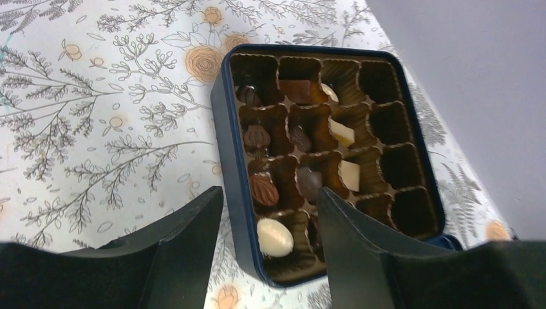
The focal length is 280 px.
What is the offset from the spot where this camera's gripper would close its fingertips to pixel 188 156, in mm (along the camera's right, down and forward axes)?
(-69, -20, 80)

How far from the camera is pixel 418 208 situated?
260 mm

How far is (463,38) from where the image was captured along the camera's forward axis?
359mm

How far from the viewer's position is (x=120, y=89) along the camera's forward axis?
0.727 ft

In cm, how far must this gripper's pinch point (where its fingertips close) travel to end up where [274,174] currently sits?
9.9

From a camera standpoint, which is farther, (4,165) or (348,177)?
(348,177)

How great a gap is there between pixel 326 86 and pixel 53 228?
248 millimetres

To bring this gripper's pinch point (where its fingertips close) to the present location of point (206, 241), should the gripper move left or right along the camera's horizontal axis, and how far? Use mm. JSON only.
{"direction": "left", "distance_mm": 26}

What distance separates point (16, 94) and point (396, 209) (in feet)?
1.08

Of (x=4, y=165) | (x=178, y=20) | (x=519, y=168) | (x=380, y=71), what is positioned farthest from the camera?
(x=519, y=168)

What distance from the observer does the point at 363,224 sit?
0.09 meters

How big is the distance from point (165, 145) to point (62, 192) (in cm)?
7.7

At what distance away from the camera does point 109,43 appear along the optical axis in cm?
22.6

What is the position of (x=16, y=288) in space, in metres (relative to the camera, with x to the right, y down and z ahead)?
(-0.032, 0.016, 0.034)

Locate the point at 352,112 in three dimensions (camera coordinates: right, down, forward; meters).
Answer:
(0.078, -0.044, 0.275)

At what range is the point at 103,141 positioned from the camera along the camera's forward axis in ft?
0.69

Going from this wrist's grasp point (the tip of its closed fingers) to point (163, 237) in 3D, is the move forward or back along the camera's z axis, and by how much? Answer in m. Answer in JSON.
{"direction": "back", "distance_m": 0.069}

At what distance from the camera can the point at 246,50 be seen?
0.22 metres

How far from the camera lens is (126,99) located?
8.72 inches

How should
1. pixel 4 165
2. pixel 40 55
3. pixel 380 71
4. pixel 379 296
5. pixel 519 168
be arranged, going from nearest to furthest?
pixel 379 296
pixel 4 165
pixel 40 55
pixel 380 71
pixel 519 168

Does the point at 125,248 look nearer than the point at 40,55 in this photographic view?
Yes

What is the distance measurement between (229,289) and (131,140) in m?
0.14

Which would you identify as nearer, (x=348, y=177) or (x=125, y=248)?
(x=125, y=248)

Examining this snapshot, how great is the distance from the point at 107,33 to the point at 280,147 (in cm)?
17.3

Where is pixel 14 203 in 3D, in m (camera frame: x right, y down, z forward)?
(-0.173, 0.030, 0.182)

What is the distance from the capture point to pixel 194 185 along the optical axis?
226 mm

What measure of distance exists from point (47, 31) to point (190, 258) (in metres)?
0.23
